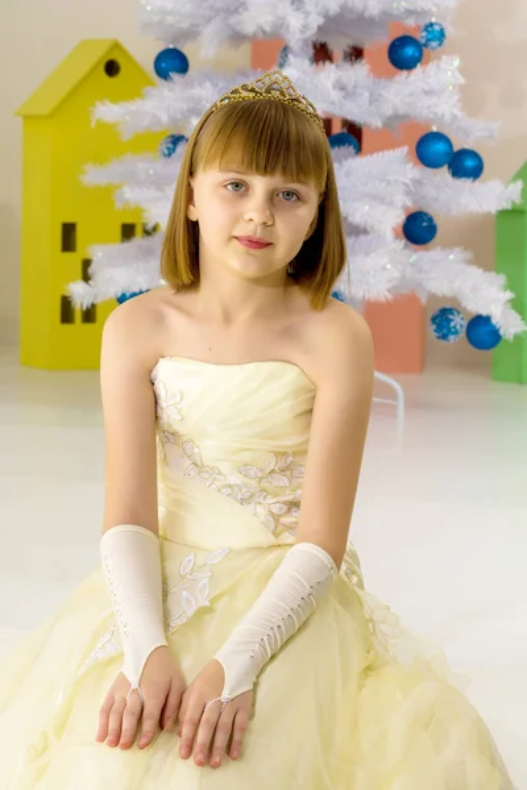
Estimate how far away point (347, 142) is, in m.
3.35
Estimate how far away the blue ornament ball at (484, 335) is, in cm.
355.9
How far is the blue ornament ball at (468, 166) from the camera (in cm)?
355.9
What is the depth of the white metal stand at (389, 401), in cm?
353.9
